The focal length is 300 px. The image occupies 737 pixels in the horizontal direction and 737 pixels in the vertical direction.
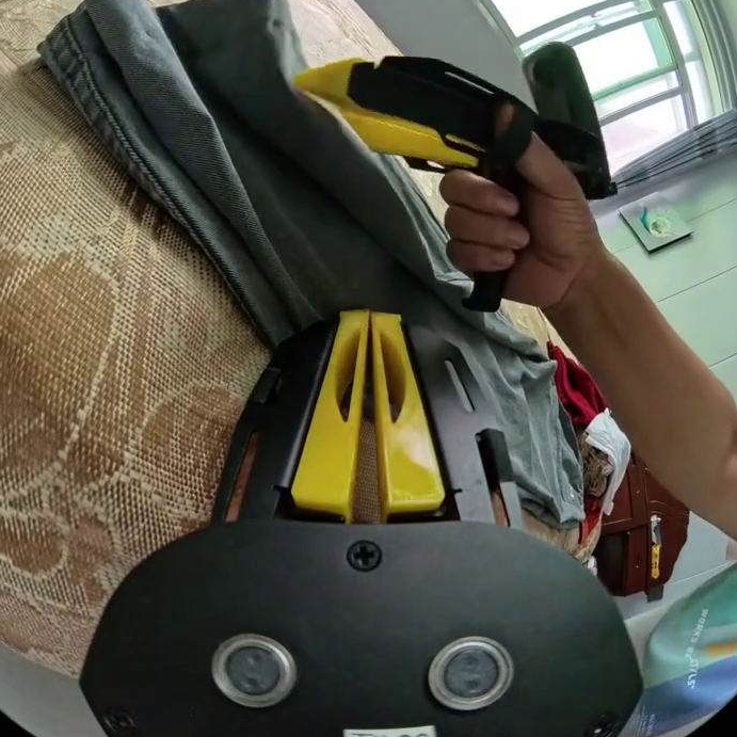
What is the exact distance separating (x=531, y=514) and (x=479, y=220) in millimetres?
418

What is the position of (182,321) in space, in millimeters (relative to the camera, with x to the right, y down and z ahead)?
(-65, -15, 92)

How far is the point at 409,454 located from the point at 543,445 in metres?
0.570

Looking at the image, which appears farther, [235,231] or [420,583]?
[235,231]

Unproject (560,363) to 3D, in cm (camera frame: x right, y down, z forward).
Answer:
(72.1, 0.1, 100.4)

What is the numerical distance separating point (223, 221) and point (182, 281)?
37 mm

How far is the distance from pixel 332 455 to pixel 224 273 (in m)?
0.085

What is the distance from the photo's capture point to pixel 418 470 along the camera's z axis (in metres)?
0.073

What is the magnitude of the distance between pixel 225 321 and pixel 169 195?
2.23 inches

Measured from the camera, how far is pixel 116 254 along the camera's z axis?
0.073m

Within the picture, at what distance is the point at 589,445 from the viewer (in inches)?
33.37

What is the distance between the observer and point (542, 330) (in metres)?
1.035

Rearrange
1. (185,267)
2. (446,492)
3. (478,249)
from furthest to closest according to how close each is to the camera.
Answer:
(478,249), (185,267), (446,492)

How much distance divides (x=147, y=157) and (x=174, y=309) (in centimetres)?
6.5

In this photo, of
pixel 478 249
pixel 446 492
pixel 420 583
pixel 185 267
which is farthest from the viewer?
pixel 478 249

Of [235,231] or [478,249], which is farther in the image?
[478,249]

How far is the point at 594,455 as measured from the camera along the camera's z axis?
827 mm

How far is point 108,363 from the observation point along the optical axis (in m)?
0.068

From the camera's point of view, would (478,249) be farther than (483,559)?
Yes

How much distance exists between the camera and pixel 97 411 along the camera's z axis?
63mm

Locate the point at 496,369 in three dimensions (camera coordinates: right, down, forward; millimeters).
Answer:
(158, 4, 354)

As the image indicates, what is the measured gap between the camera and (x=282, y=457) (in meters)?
0.073

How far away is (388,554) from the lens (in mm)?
52
